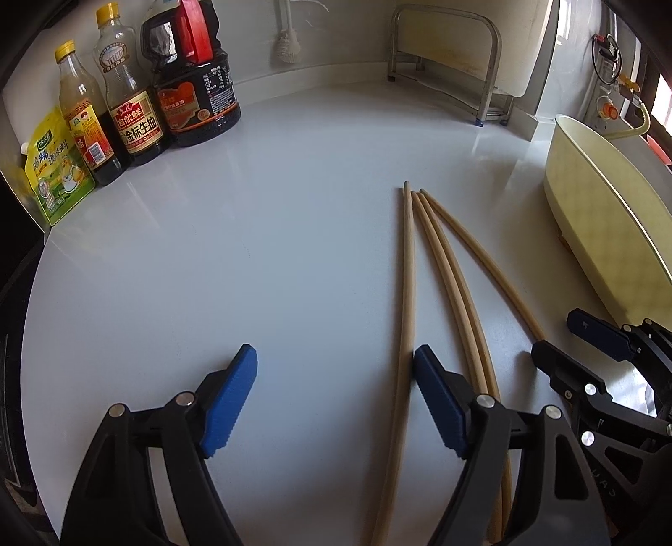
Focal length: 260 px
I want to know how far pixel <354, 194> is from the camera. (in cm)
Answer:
18.6 cm
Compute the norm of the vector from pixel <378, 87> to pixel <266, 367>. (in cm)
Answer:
44.5 cm
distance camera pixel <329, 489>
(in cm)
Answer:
9.0 cm
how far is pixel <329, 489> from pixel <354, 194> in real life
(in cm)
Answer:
18.9 cm
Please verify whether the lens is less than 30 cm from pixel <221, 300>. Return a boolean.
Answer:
True
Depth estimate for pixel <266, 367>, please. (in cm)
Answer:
12.3 cm
